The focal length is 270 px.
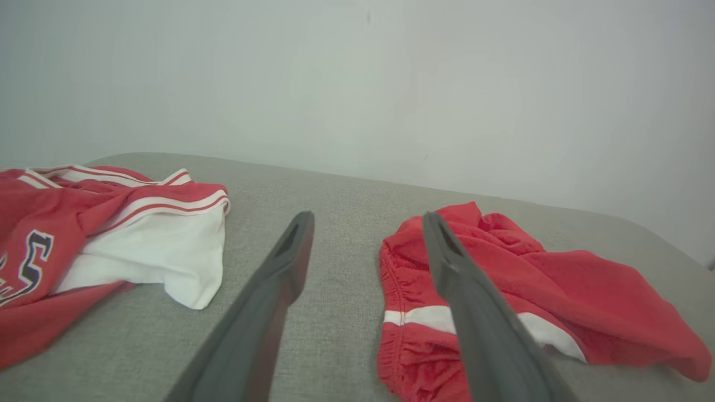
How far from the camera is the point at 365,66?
1.754 feet

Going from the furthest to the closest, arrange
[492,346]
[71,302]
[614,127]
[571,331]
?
[614,127] → [571,331] → [71,302] → [492,346]

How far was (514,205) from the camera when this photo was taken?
47.3cm

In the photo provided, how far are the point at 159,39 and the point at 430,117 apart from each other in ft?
1.83

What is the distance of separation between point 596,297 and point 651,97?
27.73 inches

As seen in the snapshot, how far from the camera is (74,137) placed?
555 mm

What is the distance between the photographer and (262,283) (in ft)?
0.24

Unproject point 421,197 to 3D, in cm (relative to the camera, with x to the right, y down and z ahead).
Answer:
(9.9, -2.6, 42.6)

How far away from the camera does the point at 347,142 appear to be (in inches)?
23.94

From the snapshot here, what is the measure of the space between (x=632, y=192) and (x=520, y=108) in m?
0.47

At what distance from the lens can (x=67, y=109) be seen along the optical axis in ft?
1.73

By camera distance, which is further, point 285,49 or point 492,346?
point 285,49

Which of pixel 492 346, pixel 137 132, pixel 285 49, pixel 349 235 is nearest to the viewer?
pixel 492 346

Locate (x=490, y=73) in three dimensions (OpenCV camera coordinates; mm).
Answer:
(277, -295, 557)

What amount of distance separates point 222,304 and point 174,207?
103mm

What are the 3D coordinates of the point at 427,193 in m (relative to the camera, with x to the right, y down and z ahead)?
(0.114, -0.033, 0.445)

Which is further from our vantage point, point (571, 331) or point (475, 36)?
point (475, 36)

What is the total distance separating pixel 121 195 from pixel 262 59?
1.361 feet

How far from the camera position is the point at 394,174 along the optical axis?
0.66 meters

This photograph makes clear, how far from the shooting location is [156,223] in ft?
0.73

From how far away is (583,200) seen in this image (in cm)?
73.5

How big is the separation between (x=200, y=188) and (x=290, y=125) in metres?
0.35

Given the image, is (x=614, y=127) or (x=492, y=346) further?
(x=614, y=127)
